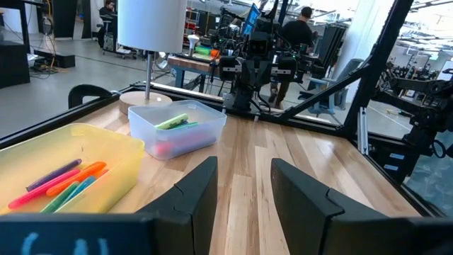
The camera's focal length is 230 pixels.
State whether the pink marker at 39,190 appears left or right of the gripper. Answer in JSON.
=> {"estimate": "left"}
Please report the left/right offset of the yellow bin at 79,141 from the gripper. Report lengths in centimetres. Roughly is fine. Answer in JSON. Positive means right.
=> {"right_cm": -24}
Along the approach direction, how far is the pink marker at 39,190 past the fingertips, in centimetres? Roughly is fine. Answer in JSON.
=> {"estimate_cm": 14}
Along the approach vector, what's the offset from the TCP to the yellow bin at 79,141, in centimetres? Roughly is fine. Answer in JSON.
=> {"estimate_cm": 23}
